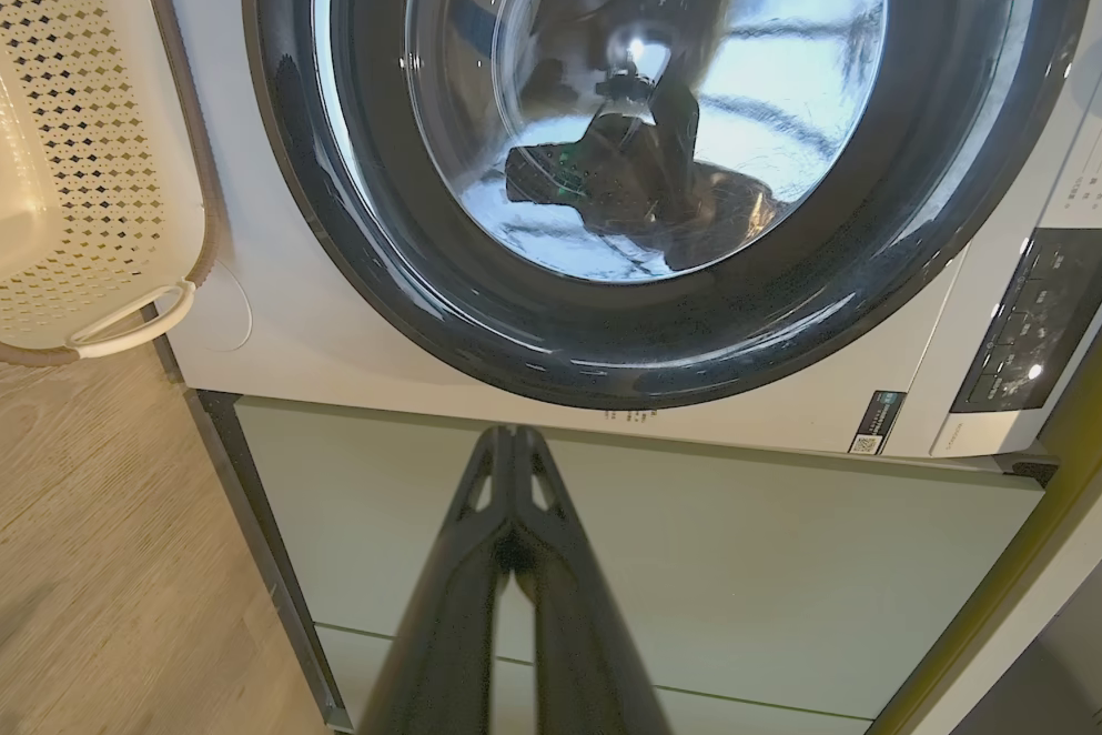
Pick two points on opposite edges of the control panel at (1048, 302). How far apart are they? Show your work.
Actual size ≈ 14.2 cm
Edge pixels: (990, 412), (1088, 229)
Size in the image = √((1088 − 990)² + (412 − 229)²) = 208 px
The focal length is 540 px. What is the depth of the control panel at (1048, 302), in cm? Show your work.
Distance = focal length × actual size ÷ size in the image = 540 × 14.2 ÷ 208 = 36.9 cm
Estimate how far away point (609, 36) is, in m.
0.35
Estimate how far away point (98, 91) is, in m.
0.40
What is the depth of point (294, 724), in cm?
90.8
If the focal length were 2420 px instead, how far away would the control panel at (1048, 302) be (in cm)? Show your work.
Distance = focal length × actual size ÷ size in the image = 2420 × 14.2 ÷ 208 = 165.2 cm
